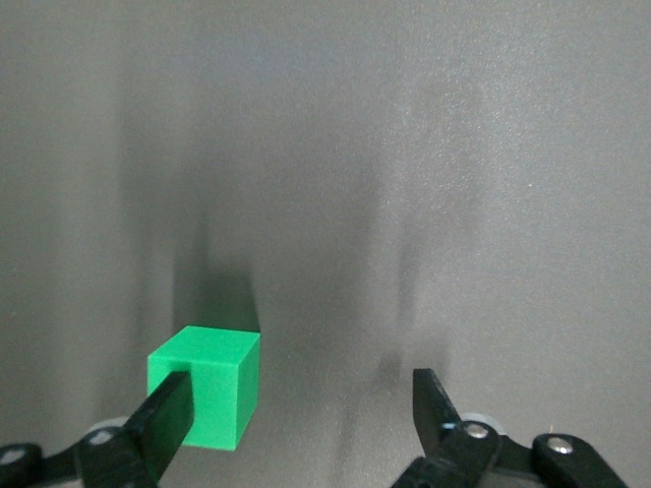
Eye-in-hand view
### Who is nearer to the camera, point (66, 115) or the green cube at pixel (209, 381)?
green cube at pixel (209, 381)

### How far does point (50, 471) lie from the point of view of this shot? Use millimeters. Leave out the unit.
102

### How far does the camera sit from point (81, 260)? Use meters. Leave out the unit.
0.178

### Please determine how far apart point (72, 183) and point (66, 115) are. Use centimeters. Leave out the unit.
2.9

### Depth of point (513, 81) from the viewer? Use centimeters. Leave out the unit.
15.6

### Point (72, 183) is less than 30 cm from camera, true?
yes

